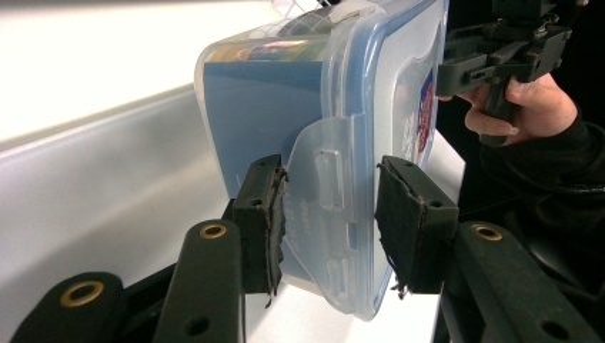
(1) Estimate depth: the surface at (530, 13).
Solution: 0.248 m
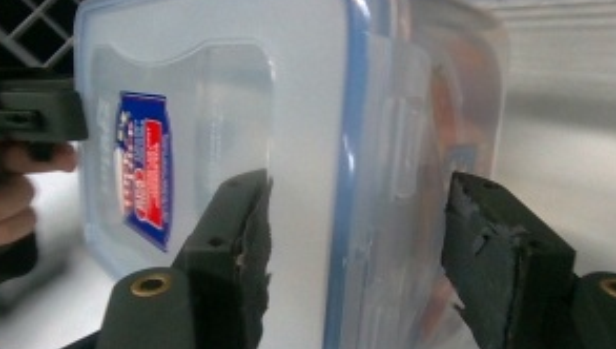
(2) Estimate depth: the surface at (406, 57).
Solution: 0.078 m
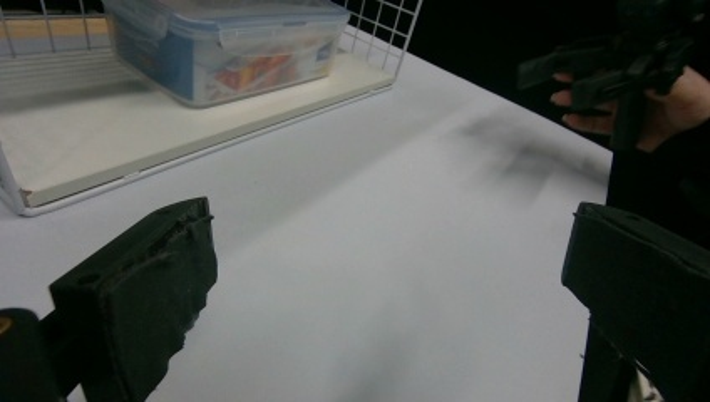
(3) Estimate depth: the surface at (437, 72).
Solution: 0.581 m
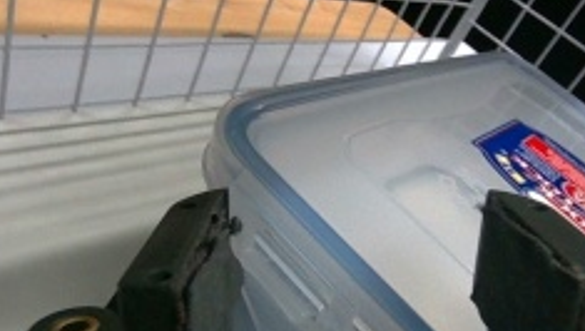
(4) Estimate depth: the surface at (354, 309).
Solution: 0.096 m
